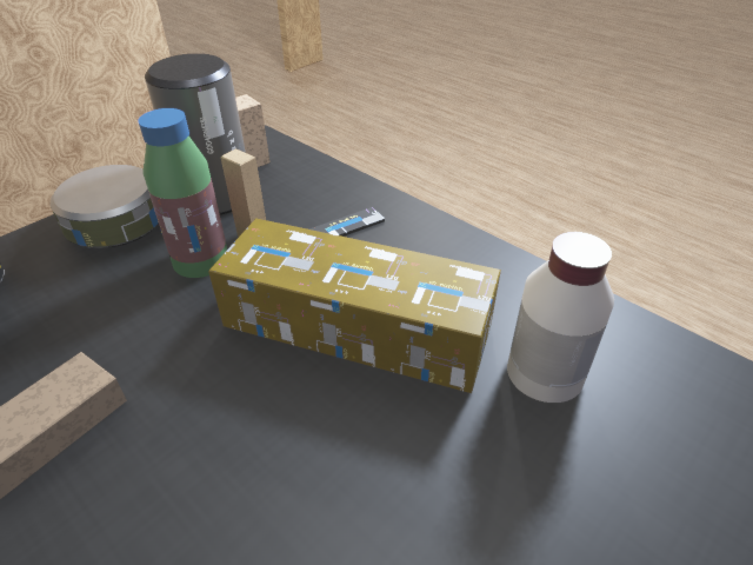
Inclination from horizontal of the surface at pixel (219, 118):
90 deg
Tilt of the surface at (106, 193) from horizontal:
0 deg
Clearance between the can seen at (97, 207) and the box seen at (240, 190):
7 cm
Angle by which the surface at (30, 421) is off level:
0 deg
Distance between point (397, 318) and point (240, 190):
18 cm
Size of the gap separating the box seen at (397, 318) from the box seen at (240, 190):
4 cm
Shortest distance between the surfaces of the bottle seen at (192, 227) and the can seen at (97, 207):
4 cm
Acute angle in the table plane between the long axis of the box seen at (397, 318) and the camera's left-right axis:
20 deg
